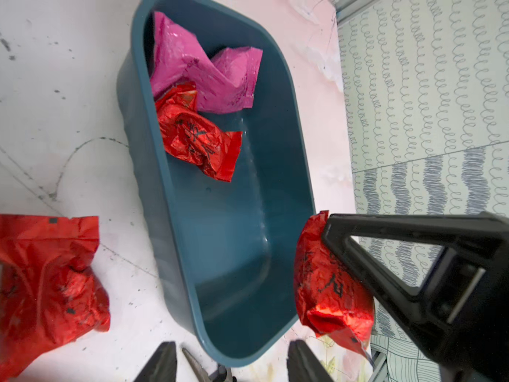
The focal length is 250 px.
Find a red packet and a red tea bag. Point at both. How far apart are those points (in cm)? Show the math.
Red packet: pixel (333, 301), depth ≈ 14.4 cm
Red tea bag: pixel (54, 302), depth ≈ 13.0 cm
Gap in the image plane ≈ 15.3 cm
Depth gap = 14.4 - 13.0 = 1.4 cm
Distance = sqrt(gap in the image plane^2 + depth gap^2) = sqrt(15.3^2 + 1.4^2) = 15.4 cm
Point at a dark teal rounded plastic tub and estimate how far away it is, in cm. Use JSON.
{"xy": [223, 229], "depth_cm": 25.4}
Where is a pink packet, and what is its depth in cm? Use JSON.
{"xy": [223, 77], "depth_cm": 18.7}
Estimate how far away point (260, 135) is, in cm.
27.6
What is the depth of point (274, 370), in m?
0.296
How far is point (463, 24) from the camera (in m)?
0.426
